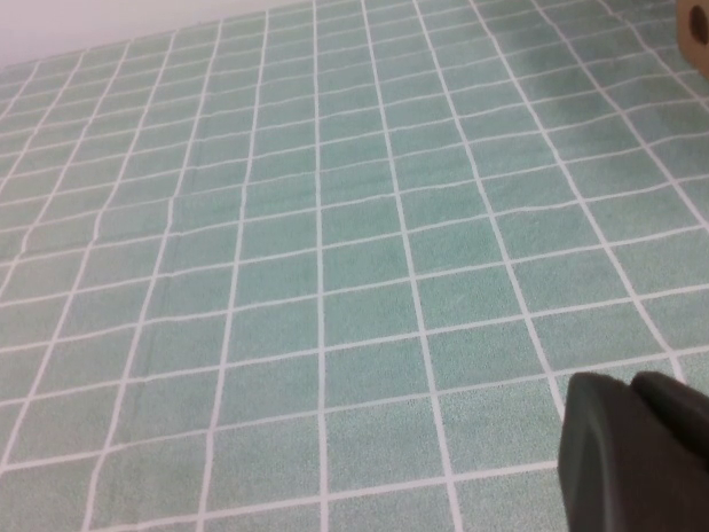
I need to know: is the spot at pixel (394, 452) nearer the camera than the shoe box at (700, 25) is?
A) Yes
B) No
A) Yes
